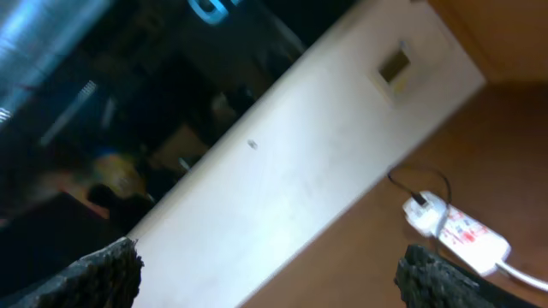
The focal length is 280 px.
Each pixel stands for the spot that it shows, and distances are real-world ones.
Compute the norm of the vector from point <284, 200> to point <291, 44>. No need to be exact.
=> Estimated: 17 inches.
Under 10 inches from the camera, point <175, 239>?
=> No.
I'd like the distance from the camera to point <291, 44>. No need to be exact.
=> I'd estimate 28 inches.
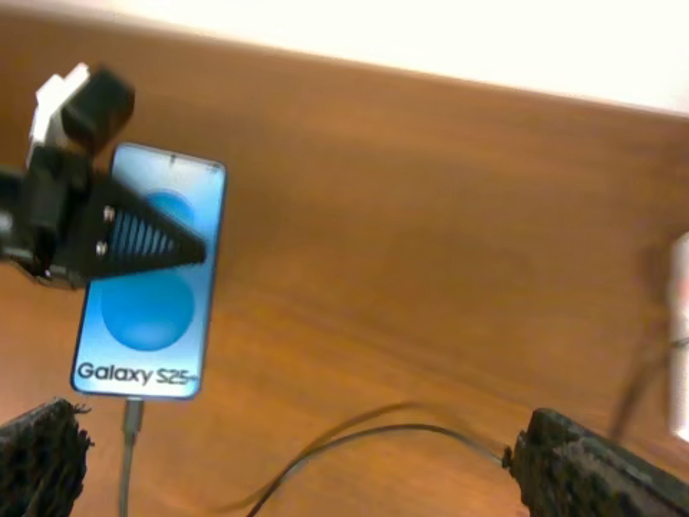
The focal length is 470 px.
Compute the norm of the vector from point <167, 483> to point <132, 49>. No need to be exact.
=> Estimated: 25 inches.
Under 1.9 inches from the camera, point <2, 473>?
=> No.
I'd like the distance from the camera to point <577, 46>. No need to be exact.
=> I'd estimate 22 inches.
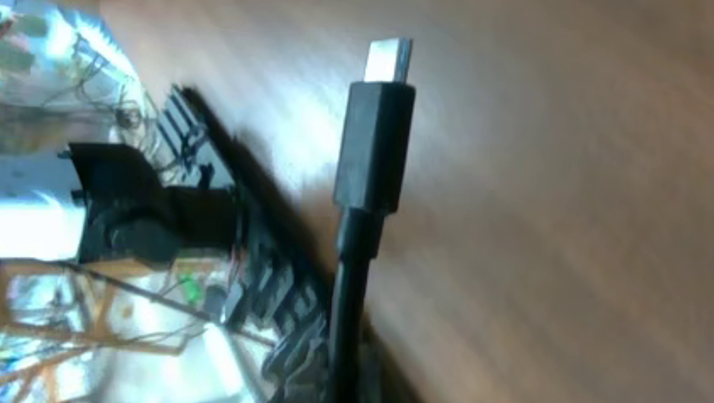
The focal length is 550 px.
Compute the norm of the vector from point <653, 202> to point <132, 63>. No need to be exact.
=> Estimated: 26 inches.
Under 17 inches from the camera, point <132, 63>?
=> No.
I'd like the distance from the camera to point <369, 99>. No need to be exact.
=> I'd estimate 4 inches.
